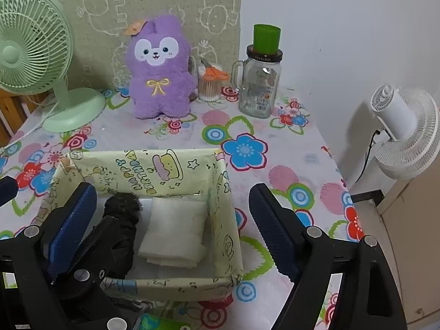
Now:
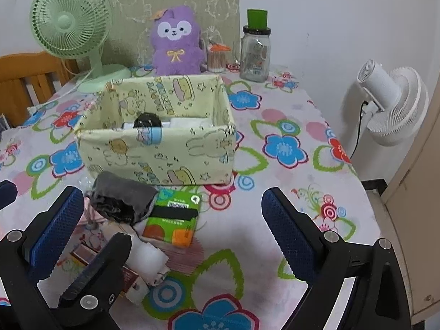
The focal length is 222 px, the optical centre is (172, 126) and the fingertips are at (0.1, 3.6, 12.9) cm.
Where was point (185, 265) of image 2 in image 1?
out of view
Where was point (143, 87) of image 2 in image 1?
[112, 165]
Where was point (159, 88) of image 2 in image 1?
[133, 167]
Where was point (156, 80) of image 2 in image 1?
[128, 156]
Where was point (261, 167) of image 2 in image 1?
[265, 267]
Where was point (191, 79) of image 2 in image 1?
[178, 155]
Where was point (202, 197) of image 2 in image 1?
[193, 317]
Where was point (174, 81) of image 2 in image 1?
[155, 157]
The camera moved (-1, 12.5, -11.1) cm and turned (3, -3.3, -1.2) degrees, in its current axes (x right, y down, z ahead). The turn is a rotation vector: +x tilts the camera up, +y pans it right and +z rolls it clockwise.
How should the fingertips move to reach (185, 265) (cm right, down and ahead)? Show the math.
Same point in image 1: out of view, so can't triangulate
Depth by eye ≈ 20.5 cm
Right of the camera ≈ 1.4 cm
Down from the camera ≈ 14.9 cm
Offset = (right, down, depth) - fingertips = (1.4, 14.9, 20.5) - (0.1, 3.6, 12.9) = (1.3, 11.3, 7.6) cm
Between the fingers? no
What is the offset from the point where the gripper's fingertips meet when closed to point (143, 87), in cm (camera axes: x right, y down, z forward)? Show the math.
Same point in image 1: (112, 165)
Lens distortion: small
With the camera's turn undone = (112, 165) rotated by (-3, 3.3, 1.2) degrees = (124, 175)
Parallax in y = 175 - 87 = 88 px
Pixels from centre = 175 - 126 = 49 px
Depth = (focal length · move down - pixels from centre · move ahead) / parallax = (222 · 12.5 - 49 · (-11.1)) / 88 = (2775 - (-543.9)) / 88 = 3318.9 / 88 = 37.7 cm
Right of the camera = (x - centre x) · depth / focal length = (143 - 172) · 37.7 / 222 = -4.9 cm
Down from the camera = (y - centre y) · depth / focal length = (87 - 126) · 37.7 / 222 = -6.6 cm
Offset = (right, down, depth) - fingertips = (-4.9, -6.6, 37.7) - (0.1, 3.6, 12.9) = (-5.0, -10.2, 24.8) cm
Between the fingers? no
